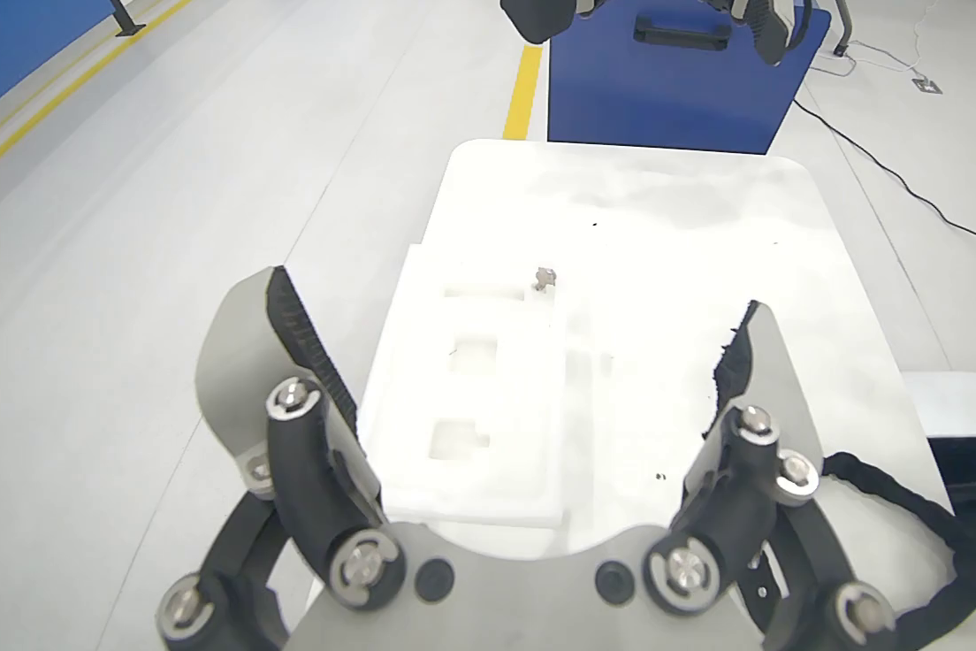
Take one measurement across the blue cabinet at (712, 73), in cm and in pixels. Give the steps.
True size ≈ 40.2 cm
Opposite edges: (549, 63), (802, 79)
Apparent size = √((802 − 549)² + (79 − 63)²) = 254 px
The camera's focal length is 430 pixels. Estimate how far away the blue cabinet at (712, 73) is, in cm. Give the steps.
Depth = focal length × true size / apparent size = 430 × 40.2 / 254 = 68.1 cm
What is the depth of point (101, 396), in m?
1.082
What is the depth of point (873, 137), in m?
1.734
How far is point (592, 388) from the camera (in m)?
0.464
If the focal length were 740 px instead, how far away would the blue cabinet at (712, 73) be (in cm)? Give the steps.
Depth = focal length × true size / apparent size = 740 × 40.2 / 254 = 117.1 cm
